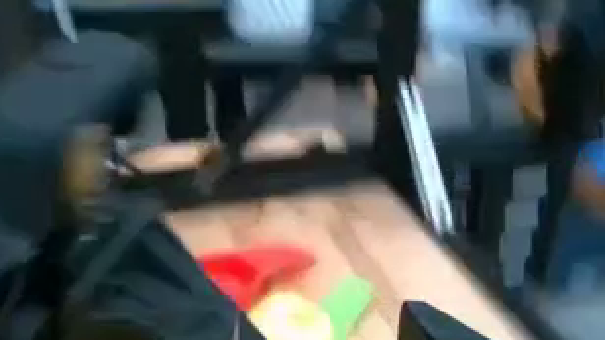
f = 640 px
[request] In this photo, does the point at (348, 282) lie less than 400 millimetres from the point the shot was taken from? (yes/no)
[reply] no
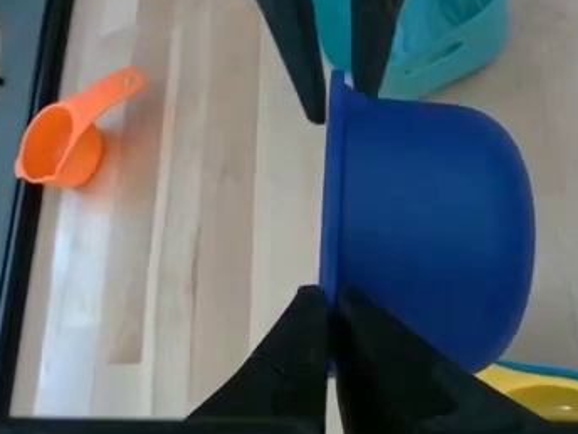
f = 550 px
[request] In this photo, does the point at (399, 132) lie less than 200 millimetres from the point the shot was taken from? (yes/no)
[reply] yes
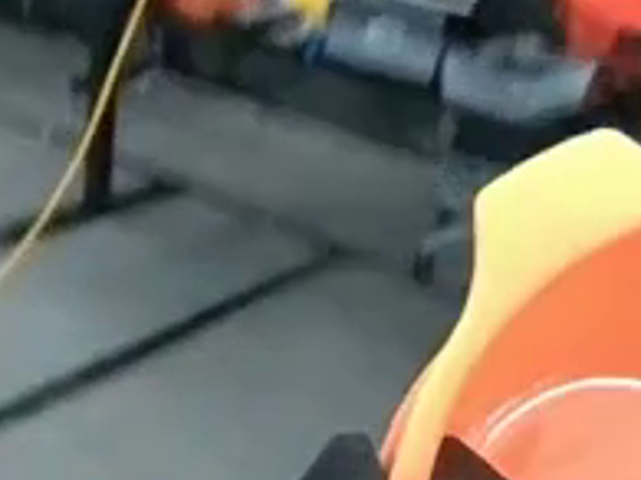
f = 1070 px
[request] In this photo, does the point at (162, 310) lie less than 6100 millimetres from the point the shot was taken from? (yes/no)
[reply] yes
